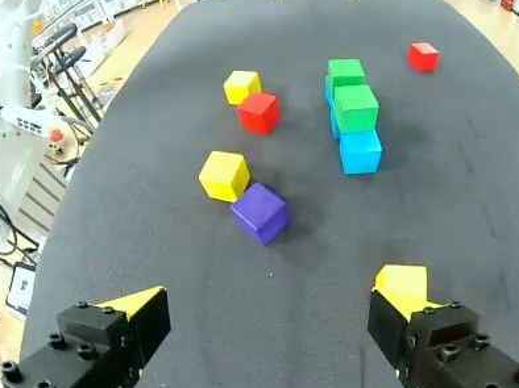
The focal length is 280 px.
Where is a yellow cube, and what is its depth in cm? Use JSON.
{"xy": [224, 176], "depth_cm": 21.7}
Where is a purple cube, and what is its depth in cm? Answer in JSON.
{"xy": [260, 209], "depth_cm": 19.8}
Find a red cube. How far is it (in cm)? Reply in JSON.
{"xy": [260, 111], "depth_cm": 25.7}
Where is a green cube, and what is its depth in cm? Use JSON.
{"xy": [356, 105], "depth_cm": 20.4}
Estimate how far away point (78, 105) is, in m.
1.293
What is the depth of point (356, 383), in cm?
15.1
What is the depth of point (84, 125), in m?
0.642
